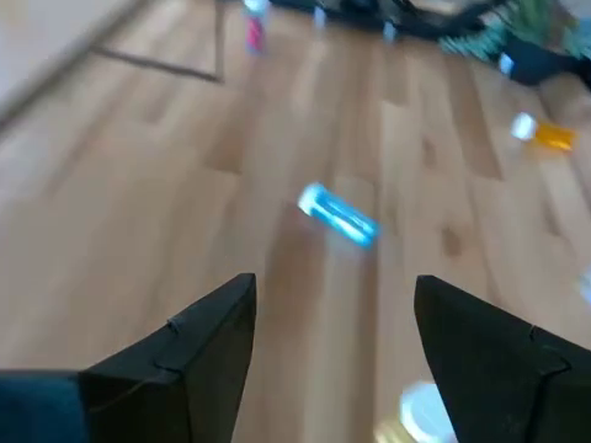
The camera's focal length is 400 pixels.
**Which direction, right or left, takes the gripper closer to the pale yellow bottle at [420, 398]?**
right

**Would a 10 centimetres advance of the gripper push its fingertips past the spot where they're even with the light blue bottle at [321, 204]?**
Nope

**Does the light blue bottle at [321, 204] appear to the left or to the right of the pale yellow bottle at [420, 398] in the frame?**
left

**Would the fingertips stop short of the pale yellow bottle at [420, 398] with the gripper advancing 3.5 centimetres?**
Yep

